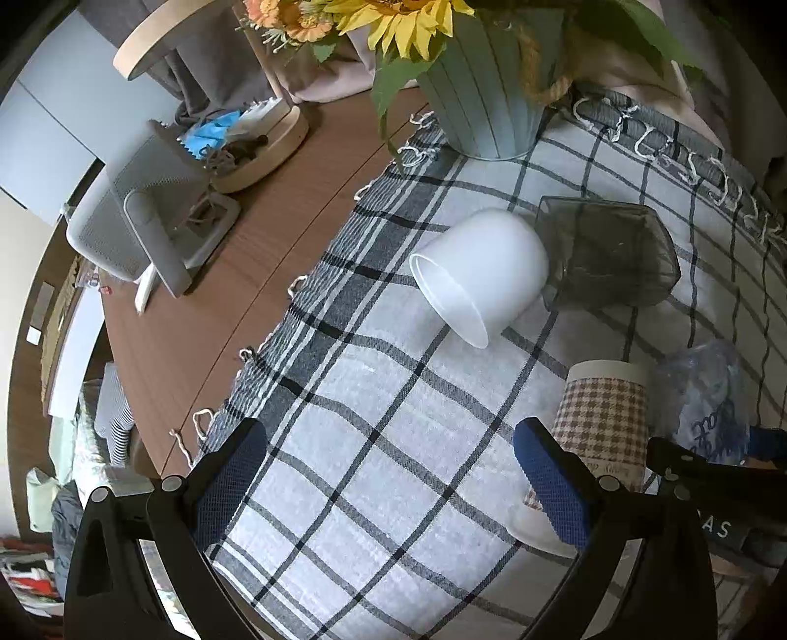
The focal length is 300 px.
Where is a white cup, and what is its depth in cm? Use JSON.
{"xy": [479, 276], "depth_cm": 14.1}
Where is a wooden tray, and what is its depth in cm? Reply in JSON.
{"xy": [251, 143], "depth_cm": 32.2}
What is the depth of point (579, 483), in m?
0.064
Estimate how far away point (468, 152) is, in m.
0.245
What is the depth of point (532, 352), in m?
0.180
